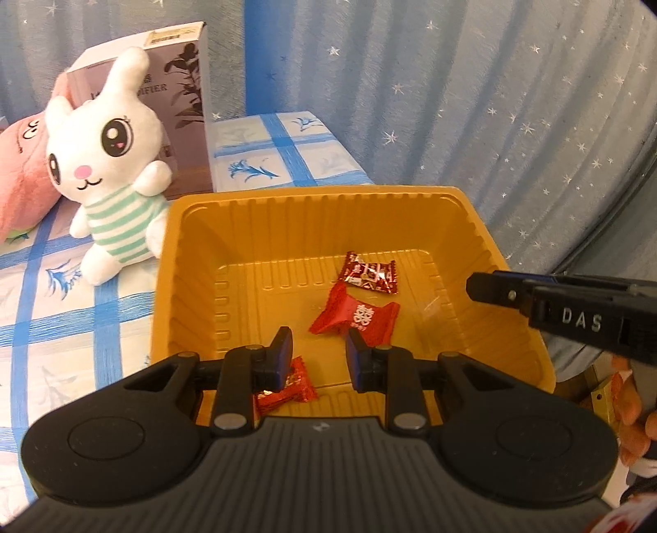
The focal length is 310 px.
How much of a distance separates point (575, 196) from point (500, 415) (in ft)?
3.342

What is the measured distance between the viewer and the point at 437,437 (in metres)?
0.055

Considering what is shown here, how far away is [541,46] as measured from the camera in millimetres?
389

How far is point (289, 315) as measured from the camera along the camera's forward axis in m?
0.257

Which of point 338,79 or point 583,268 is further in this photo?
point 583,268

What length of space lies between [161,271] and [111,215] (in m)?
0.082

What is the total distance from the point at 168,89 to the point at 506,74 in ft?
2.000

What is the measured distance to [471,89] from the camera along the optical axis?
430 mm

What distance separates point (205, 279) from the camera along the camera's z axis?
0.801 ft

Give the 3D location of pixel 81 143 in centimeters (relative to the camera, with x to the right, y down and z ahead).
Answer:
(-18.6, -9.1, 17.1)

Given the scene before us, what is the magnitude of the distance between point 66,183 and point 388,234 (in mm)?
302

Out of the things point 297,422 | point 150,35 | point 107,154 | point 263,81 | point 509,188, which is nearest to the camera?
point 297,422

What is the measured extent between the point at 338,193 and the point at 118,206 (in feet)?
0.617

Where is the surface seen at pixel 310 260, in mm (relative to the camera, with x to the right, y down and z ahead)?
(-10, 0, 292)

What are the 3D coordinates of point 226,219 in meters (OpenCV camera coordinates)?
(-0.079, -0.034, 0.248)

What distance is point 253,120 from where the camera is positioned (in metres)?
0.459

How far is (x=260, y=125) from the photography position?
44.9 centimetres

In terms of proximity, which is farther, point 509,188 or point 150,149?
point 509,188

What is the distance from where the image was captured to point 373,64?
416 mm

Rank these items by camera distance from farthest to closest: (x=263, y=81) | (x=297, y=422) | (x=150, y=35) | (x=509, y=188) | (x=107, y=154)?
(x=509, y=188) → (x=263, y=81) → (x=150, y=35) → (x=107, y=154) → (x=297, y=422)

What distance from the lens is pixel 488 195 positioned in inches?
28.97

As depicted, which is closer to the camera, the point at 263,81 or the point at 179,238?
the point at 179,238

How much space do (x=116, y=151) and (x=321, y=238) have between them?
19.4 cm
